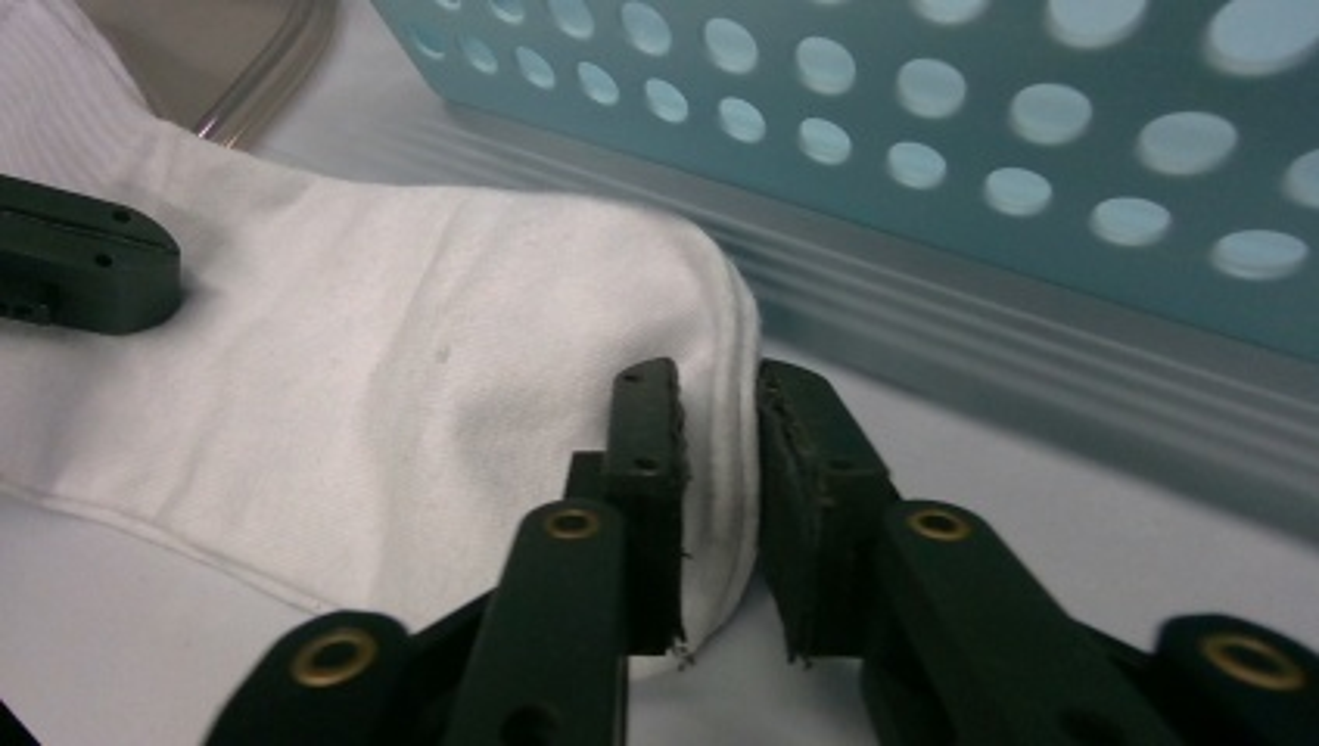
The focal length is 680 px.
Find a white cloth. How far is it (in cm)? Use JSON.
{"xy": [321, 433], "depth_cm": 11.1}
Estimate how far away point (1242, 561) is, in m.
0.093
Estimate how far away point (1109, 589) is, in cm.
9.5
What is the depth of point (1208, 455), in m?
0.099
